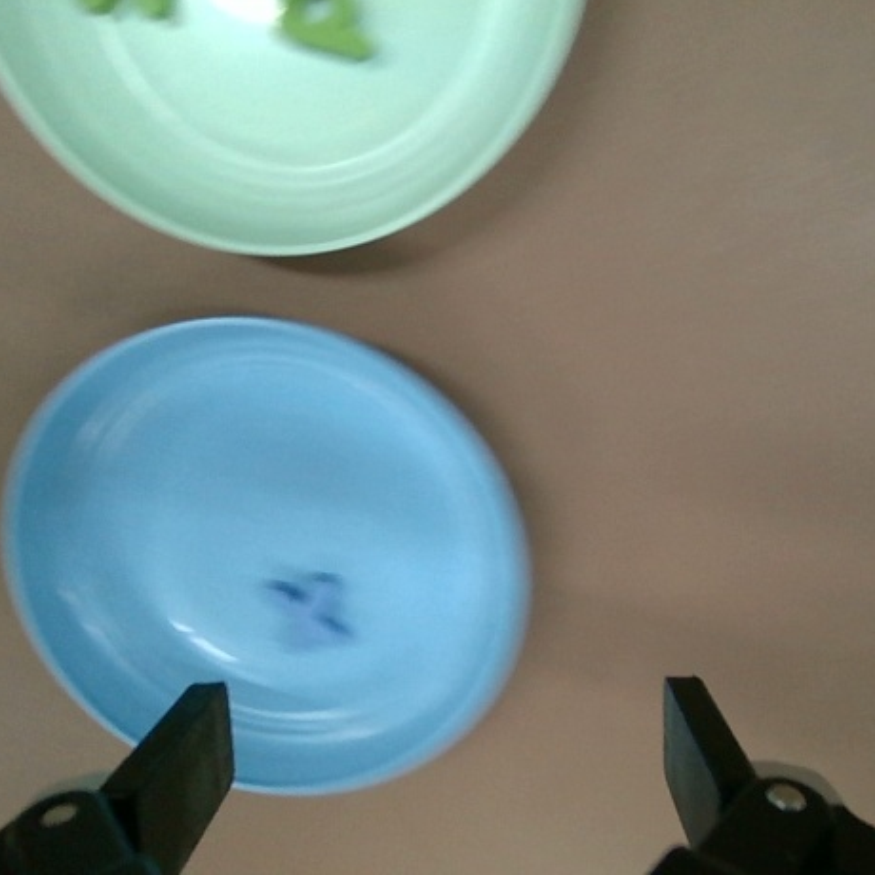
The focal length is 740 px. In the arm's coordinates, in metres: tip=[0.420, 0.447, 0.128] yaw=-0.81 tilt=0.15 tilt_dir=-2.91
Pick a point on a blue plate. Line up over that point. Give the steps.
Blue plate: at (248, 505)
Spot straight below the gripper: (490, 502)
Gap right in the picture ≈ -0.098 m
Gap up in the picture ≈ -0.006 m
Picture right, in the arm's axes = (cos(yaw), sin(yaw)) = (cos(-0.81), sin(-0.81)) = (0.689, -0.724)
Picture up, in the arm's axes = (-sin(yaw), cos(yaw)) = (0.724, 0.689)
Move = gap right · picture right + gap up · picture up = -0.098 · (0.689, -0.724) + (-0.006) · (0.724, 0.689) = (-0.072, 0.067) m
New position = tip + move = (0.420, 0.447) + (-0.072, 0.067) = (0.348, 0.514) m
Length of the move = √((-0.072)² + 0.067²) = 0.098 m
Lined up before the move (within 0.02 m)? 0.098 ≥ 0.02, so no
